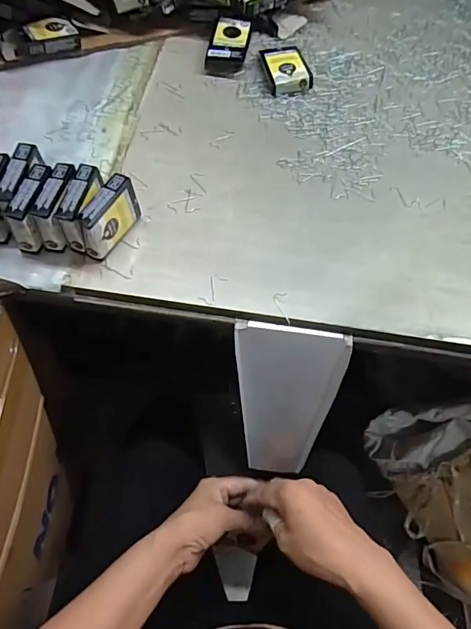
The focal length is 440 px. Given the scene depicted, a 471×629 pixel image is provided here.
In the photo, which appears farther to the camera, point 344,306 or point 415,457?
point 415,457

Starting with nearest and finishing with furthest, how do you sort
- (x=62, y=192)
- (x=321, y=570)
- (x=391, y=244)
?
(x=321, y=570) → (x=62, y=192) → (x=391, y=244)

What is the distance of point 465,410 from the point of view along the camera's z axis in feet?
2.27

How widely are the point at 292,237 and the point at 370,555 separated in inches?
12.47

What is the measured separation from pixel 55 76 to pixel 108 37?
0.10 m

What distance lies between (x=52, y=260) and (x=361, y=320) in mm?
323

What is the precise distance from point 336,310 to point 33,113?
45.6cm

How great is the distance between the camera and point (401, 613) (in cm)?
33.6

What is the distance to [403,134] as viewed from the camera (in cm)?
57.0

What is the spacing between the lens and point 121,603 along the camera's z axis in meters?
0.38

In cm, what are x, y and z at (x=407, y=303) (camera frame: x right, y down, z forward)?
(17.9, -1.1, 45.5)

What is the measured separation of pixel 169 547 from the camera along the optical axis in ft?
1.37

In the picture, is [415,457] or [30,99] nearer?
[30,99]

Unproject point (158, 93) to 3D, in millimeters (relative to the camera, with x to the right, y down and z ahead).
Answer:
(-104, -299, 593)

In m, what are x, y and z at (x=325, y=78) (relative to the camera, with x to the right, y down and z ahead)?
(0.128, -0.334, 0.619)

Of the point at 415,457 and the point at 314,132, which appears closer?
the point at 314,132

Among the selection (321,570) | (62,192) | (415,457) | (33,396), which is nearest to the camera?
(321,570)

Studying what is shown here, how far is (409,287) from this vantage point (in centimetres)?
46.4

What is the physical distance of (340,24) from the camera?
683 millimetres

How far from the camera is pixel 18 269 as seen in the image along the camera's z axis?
447 mm

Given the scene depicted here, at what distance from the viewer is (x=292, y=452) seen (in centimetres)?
48.2

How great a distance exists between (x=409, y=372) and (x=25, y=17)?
0.86 metres

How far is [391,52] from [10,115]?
0.55m
